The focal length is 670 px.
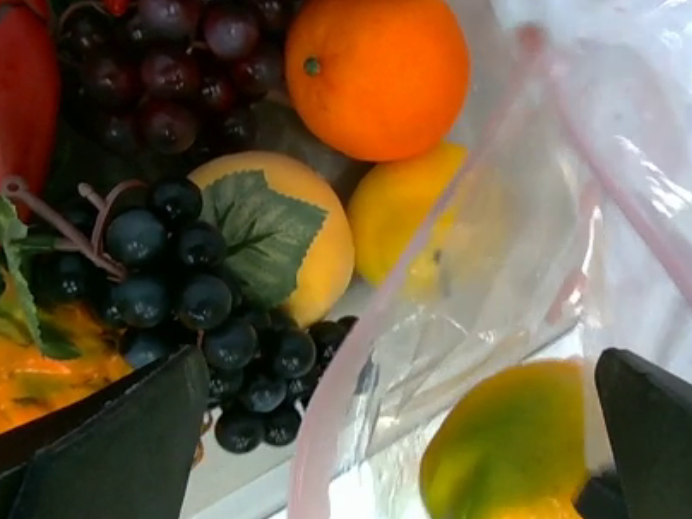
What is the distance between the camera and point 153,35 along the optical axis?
0.830 feet

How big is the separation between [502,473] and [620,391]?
0.213ft

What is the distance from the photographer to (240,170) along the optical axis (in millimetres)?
265

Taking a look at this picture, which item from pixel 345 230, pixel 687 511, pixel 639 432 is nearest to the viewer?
pixel 687 511

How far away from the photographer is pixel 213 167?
26.8 cm

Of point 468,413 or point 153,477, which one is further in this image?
point 468,413

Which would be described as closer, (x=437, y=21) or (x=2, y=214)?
(x=2, y=214)

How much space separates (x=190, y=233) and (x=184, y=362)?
90mm

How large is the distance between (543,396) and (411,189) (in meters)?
0.117

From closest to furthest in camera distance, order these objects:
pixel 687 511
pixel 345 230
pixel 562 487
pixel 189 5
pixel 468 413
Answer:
pixel 687 511, pixel 562 487, pixel 468 413, pixel 189 5, pixel 345 230

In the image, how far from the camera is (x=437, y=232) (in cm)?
28.6

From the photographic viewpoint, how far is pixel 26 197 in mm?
215

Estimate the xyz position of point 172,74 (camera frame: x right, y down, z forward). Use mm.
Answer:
(-63, -68, 255)

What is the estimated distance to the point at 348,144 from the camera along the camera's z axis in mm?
272

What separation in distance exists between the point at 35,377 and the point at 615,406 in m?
0.186

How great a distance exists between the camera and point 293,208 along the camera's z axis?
0.240m

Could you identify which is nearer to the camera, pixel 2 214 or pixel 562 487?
pixel 562 487

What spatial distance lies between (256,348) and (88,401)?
0.382 ft

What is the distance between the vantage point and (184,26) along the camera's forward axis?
0.248 metres

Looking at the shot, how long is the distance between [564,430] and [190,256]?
0.418 ft

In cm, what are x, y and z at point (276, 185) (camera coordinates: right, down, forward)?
(-2.7, -2.9, 26.8)

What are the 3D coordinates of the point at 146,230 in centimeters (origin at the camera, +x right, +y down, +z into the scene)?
(-6.1, -0.9, 21.4)

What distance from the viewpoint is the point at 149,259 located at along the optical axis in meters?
0.216
